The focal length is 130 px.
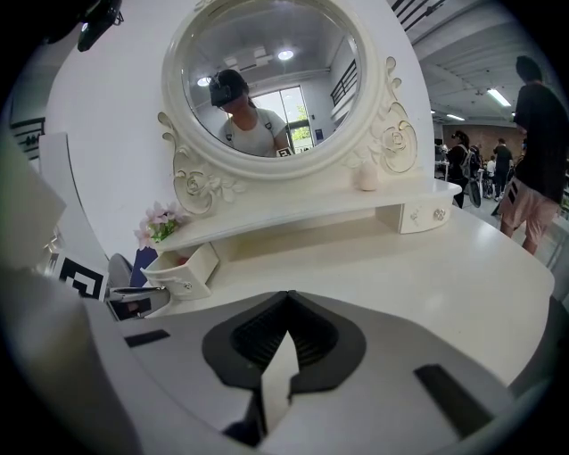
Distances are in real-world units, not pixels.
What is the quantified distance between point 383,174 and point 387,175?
14mm

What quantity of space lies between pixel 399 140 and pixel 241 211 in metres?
0.435

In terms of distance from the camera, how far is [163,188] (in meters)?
0.349

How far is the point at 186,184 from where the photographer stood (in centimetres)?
28.9

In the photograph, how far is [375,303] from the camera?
139mm

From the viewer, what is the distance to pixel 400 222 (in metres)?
0.224

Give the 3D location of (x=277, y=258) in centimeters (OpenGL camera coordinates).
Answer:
(-1.4, -6.3, -27.2)

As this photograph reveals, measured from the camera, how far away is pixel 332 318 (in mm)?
65

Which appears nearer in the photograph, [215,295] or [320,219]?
[215,295]

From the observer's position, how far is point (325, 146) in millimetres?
255

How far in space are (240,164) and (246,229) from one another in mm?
153

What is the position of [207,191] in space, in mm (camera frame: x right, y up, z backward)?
(-195, 91, -309)

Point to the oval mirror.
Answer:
[266, 70]

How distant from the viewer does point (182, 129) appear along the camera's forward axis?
0.234 meters

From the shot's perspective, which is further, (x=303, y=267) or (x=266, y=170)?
(x=266, y=170)

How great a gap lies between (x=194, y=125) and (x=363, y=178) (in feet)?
1.283

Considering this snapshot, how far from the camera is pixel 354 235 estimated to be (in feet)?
0.897

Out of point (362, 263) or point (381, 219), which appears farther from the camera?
point (381, 219)
